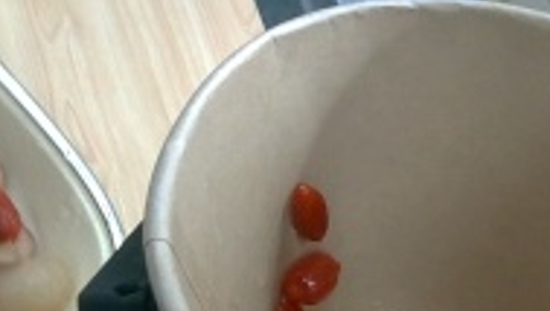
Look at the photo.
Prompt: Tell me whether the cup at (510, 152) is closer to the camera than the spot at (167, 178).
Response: no

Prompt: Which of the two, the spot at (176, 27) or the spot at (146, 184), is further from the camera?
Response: For the spot at (176, 27) versus the spot at (146, 184), the deeper object is the spot at (176, 27).

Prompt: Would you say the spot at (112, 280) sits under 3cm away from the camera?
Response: no

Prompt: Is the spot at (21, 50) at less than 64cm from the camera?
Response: yes

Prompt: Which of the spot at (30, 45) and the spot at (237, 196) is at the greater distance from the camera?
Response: As for the spot at (30, 45) and the spot at (237, 196), the farther away is the spot at (30, 45).

